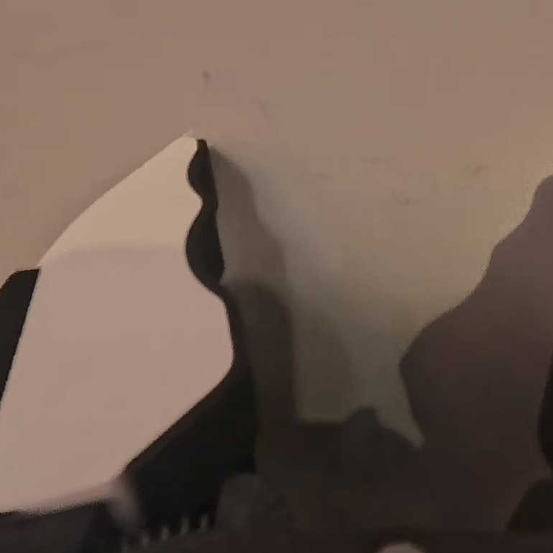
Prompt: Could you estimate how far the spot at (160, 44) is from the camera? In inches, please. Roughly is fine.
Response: 6

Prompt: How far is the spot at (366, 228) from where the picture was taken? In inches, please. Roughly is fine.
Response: 5

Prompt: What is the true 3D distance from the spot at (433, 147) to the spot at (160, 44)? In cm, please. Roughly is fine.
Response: 7

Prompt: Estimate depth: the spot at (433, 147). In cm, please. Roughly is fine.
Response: 13

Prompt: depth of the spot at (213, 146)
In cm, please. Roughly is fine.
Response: 15

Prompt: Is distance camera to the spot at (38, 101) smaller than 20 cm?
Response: Yes

